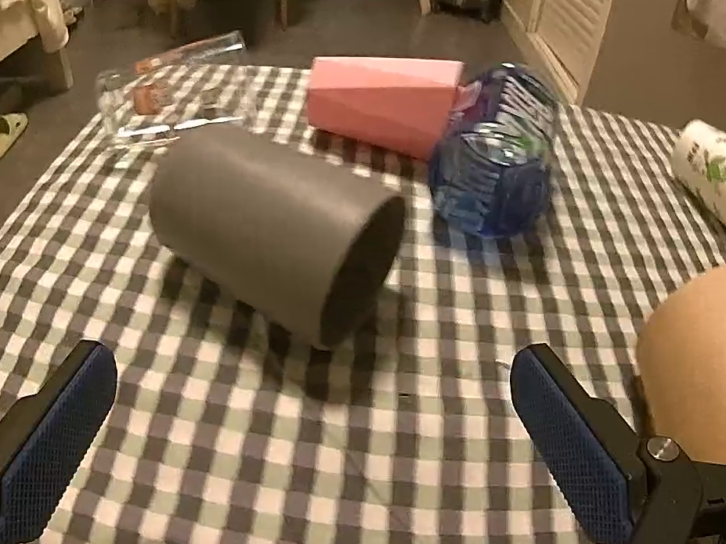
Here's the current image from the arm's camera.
(1) If you pan a magnifier upward starting at the photo's bottom edge, which of the blue bottle located at column 493, row 156 or the brown paper cup located at column 719, row 325 does it pass over first?
Solution: The brown paper cup
(2) If the camera image were flipped horizontally, on which side of the blue bottle located at column 493, row 156 would the brown paper cup located at column 719, row 325 appear, left or right?
Solution: Left
(3) If the wrist rolled 180 degrees so the camera is upside down, would the grey cup located at column 301, row 236 show up to the right or left of the brown paper cup located at column 719, row 325?
Solution: Right
(4) If the items were numbered upward starting from the bottom of the picture, which of the blue bottle located at column 493, row 156 or the brown paper cup located at column 719, row 325 gets the larger number?
Solution: The blue bottle
